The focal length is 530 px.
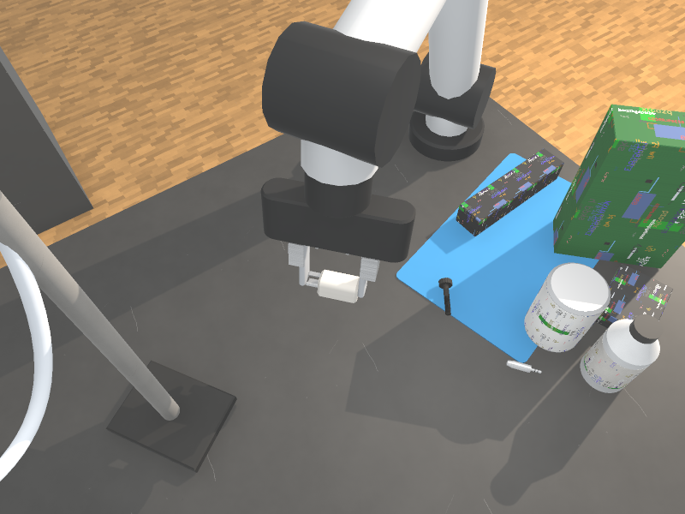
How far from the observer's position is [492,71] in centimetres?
81.0

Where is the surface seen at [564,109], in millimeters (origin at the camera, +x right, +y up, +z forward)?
(792, 526, 1901)

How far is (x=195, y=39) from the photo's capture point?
7.138 feet

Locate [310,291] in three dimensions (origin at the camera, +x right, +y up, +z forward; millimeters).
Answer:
(-46, -50, 767)

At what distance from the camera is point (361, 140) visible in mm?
424

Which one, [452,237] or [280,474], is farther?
[452,237]

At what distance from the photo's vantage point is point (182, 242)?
81.9cm

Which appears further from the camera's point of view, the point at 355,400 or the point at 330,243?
the point at 355,400

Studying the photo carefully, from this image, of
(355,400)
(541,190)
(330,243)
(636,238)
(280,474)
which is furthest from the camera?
(541,190)

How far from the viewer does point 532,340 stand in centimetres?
71.1

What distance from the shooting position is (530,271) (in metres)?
0.776

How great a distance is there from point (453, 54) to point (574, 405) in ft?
1.580

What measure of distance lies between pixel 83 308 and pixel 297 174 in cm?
51.9

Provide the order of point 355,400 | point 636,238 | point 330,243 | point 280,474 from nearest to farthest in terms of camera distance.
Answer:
1. point 330,243
2. point 280,474
3. point 355,400
4. point 636,238

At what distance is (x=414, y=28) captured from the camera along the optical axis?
459mm

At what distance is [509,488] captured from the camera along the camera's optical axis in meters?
0.614

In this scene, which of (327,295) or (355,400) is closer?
(327,295)

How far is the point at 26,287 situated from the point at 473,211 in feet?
1.960

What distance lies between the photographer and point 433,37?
2.331ft

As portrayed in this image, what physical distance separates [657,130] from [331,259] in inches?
17.54

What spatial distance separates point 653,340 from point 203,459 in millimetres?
529

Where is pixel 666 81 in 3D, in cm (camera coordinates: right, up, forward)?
(119.9, 64.8, 197.4)

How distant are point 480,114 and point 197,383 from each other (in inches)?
23.50
